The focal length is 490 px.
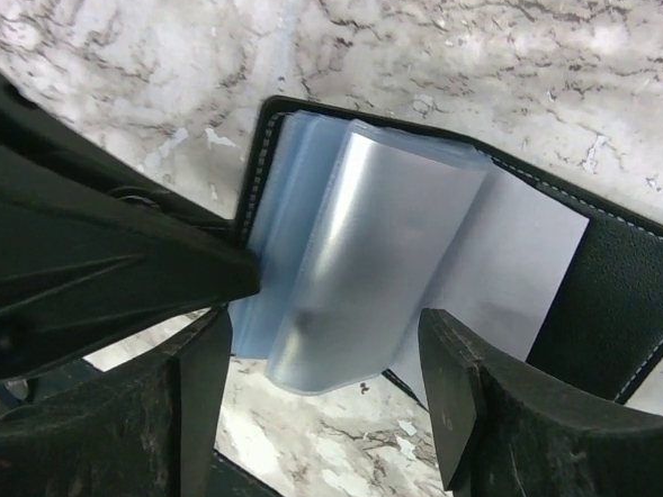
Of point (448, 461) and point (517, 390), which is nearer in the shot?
point (517, 390)

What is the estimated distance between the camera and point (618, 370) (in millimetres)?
158

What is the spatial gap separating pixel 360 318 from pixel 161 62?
0.156 metres

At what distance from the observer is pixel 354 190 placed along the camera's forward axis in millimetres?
137

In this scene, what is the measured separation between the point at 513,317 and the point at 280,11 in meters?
0.145

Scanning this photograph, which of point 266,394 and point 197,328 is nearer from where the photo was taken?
point 197,328

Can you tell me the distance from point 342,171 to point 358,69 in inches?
2.52

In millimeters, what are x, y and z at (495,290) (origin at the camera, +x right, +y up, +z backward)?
(58, -15, -170)

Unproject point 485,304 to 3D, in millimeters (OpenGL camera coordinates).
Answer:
(55, -20, -172)

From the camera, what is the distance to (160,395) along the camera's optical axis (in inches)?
3.62

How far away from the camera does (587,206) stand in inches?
6.00

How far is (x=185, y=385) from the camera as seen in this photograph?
0.105 metres

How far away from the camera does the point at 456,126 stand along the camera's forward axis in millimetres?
169

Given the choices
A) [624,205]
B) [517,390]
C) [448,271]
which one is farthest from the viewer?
[448,271]

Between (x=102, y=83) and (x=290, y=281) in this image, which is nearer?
(x=290, y=281)

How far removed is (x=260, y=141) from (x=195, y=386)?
0.223ft

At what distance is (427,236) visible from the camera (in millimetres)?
154

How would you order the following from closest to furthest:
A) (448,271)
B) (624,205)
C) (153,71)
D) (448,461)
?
(448,461)
(624,205)
(448,271)
(153,71)

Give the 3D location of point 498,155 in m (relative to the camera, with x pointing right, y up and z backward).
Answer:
(0.056, 0.031, -0.164)

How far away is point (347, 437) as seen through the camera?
229mm

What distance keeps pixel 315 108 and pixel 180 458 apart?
3.72 inches

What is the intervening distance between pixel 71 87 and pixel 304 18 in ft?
0.489

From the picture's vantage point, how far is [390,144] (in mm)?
133
